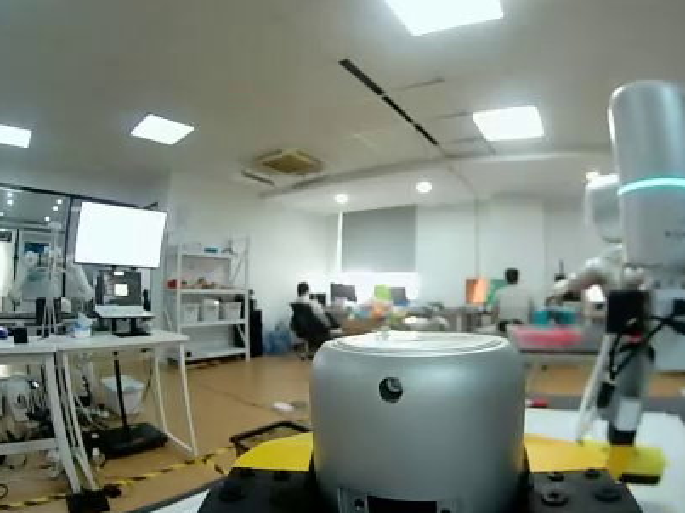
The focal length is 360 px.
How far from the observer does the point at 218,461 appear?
181.8 cm

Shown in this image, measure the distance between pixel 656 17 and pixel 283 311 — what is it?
19.148 ft

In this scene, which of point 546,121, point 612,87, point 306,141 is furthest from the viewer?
point 306,141

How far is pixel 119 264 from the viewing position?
6.355 ft

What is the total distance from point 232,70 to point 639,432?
3.081 meters

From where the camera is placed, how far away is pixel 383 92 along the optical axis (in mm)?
2814

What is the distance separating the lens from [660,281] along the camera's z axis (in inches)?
8.94

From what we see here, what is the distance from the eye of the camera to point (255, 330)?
17.359ft

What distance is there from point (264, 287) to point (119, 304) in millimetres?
3646

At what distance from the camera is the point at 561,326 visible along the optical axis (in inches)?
60.56

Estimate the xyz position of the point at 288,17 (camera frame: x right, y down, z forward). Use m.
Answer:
(-0.436, -1.506, 1.922)

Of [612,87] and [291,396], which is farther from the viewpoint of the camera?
[291,396]

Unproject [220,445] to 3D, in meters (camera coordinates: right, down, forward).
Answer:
(-0.869, 1.194, 2.045)

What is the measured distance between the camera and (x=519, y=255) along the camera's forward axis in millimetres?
4650

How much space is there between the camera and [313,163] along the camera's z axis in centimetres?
456.4

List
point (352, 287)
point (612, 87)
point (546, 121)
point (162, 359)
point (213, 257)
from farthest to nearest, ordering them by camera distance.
point (352, 287)
point (213, 257)
point (162, 359)
point (546, 121)
point (612, 87)

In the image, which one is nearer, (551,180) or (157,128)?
(157,128)

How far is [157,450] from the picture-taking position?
1.841 metres

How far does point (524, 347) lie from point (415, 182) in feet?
11.740

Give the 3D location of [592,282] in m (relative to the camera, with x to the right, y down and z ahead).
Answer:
(1.173, 0.112, 1.409)

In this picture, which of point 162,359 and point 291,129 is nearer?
point 291,129

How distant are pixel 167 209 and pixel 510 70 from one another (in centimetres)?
441.9

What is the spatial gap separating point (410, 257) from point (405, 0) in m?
4.156
